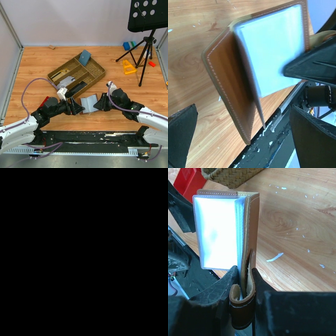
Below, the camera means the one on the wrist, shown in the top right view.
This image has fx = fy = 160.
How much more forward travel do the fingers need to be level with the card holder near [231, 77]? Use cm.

1.9 cm from the fingertips.

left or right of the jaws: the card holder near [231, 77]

It's left for the card holder near [231, 77].

